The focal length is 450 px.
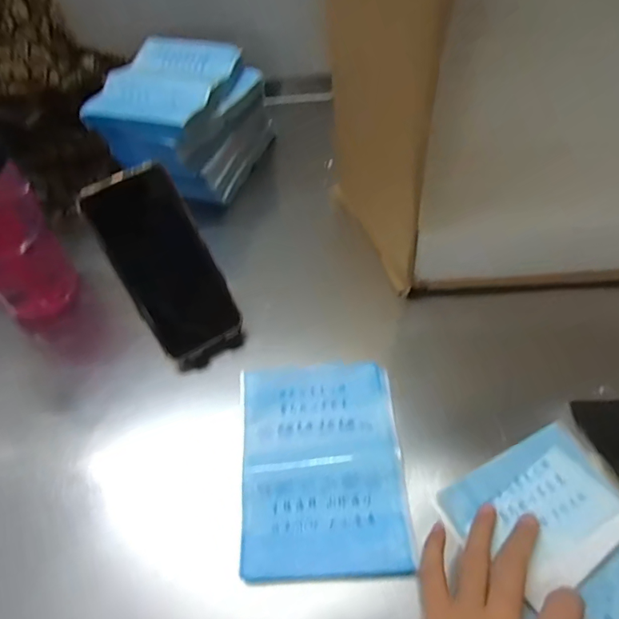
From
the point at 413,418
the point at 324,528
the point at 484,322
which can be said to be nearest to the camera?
the point at 324,528

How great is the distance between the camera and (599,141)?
0.461 metres

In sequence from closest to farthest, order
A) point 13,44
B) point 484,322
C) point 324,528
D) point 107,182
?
point 324,528 → point 107,182 → point 13,44 → point 484,322

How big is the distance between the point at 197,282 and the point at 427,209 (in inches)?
10.88

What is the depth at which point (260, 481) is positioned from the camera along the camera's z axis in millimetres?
348

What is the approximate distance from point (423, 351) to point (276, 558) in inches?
17.48

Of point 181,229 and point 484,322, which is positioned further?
point 484,322

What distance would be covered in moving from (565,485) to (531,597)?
3.24 inches

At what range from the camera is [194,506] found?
2.646 feet

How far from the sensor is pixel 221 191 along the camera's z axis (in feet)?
1.764

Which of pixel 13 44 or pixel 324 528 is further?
pixel 13 44

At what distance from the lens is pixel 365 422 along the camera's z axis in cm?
37.3

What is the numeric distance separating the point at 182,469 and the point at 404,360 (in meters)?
0.433

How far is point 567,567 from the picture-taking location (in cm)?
30.4

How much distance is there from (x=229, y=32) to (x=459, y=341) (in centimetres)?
58.4

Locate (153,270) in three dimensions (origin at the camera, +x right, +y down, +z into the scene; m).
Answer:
(-0.136, -0.034, 0.397)

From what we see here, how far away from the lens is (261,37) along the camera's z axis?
697 millimetres

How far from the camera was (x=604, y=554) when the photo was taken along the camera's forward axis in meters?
0.306

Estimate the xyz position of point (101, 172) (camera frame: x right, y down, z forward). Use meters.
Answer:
(-0.261, -0.172, 0.567)

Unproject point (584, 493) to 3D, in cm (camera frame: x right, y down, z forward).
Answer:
(19.9, 13.4, 32.9)

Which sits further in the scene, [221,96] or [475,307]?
[475,307]

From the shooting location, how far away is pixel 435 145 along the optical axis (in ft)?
1.614

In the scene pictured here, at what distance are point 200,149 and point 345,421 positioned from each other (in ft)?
1.085
